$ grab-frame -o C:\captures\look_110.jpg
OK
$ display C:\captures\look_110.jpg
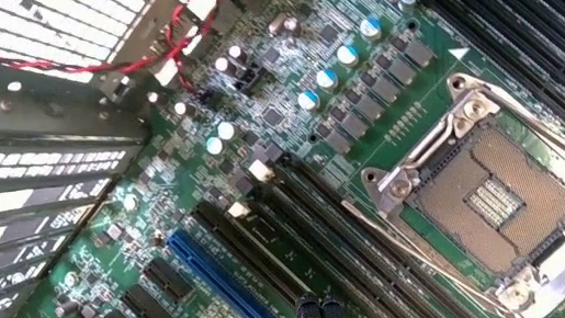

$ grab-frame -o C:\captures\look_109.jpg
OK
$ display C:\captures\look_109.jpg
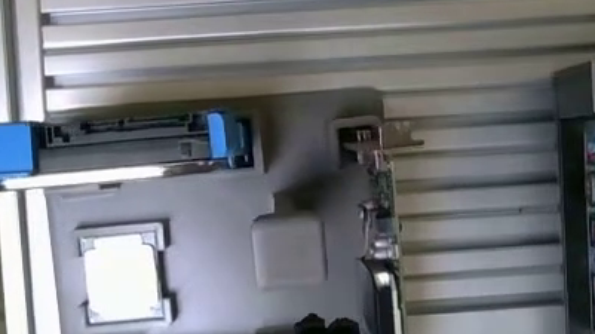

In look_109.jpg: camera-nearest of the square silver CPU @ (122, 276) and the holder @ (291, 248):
The holder.
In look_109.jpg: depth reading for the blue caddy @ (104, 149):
21.8 centimeters.
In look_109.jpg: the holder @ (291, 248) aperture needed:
2.8 centimeters.
